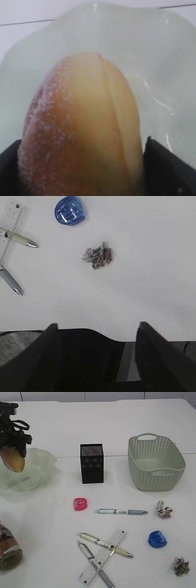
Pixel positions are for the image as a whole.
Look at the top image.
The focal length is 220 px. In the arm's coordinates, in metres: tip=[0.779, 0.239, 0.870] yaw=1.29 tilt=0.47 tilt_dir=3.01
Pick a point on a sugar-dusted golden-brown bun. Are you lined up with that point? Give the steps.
Sugar-dusted golden-brown bun: pixel (83, 135)
Where the gripper would land: (85, 155)
Offset right in the image ≈ 0.001 m
Offset up in the image ≈ 0.013 m
Image right, in the arm's axes = (cos(yaw), sin(yaw)) = (cos(1.29), sin(1.29)) = (0.277, 0.961)
Image up, in the arm's axes = (-sin(yaw), cos(yaw)) = (-0.961, 0.277)
Move = offset right * image right + offset up * image up = 0.001 * (0.277, 0.961) + 0.013 * (-0.961, 0.277) = (-0.012, 0.005) m
Goal = tip + move = (0.779, 0.239) + (-0.012, 0.005) = (0.767, 0.244) m
Distance to move = sqrt((-0.012)^2 + 0.005^2) = 0.013 m
Lined up (within 0.02 m)? 0.013 < 0.02, so yes
